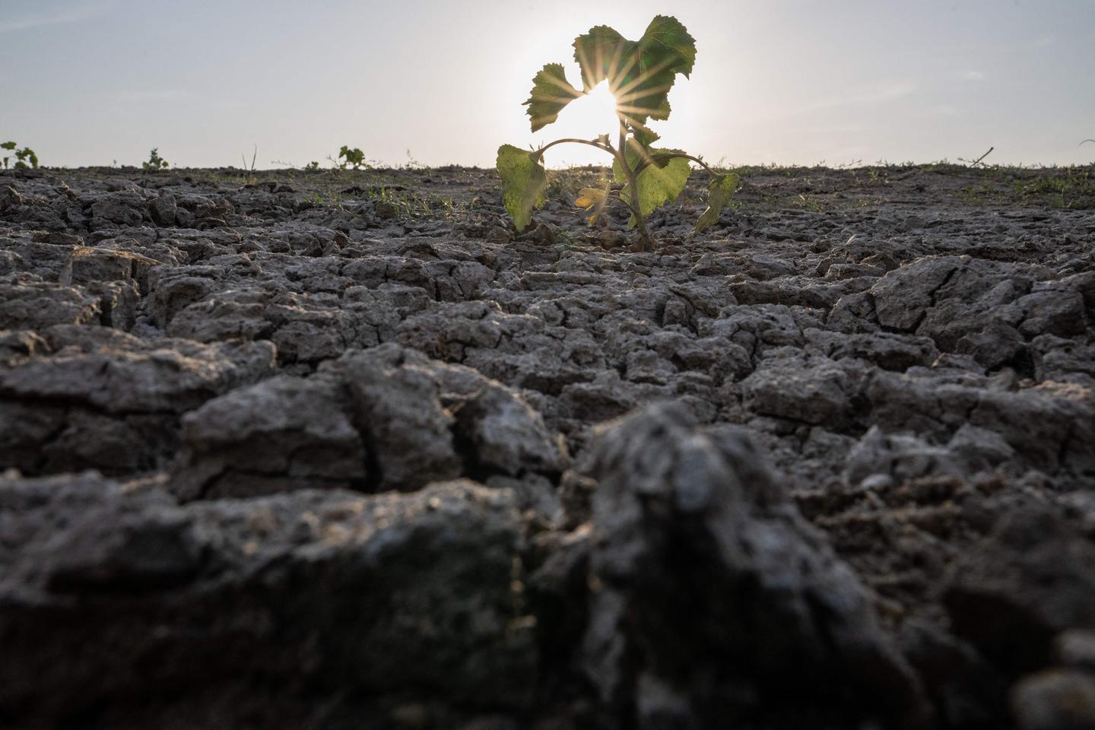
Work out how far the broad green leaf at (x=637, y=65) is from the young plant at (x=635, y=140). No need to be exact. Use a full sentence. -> distance from the broad green leaf at (x=637, y=65) to the young plant at (x=635, y=140) is roughly 5 centimetres
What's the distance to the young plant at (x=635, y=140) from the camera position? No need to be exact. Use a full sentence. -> The estimated depth of the young plant at (x=635, y=140) from the camera is 62 centimetres.
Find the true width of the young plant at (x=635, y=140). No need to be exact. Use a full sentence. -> Measured across, the young plant at (x=635, y=140) comes to 17 centimetres.
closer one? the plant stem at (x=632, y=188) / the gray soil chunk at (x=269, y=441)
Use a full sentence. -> Of the plant stem at (x=632, y=188) and the gray soil chunk at (x=269, y=441), the camera is closer to the gray soil chunk.
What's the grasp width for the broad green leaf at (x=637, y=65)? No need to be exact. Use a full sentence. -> The width across the broad green leaf at (x=637, y=65) works out to 8 centimetres.
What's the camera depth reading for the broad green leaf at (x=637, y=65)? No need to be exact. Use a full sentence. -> The image puts the broad green leaf at (x=637, y=65) at a depth of 60 centimetres.
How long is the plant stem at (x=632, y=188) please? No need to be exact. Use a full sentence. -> The maximum extent of the plant stem at (x=632, y=188) is roughly 10 centimetres.
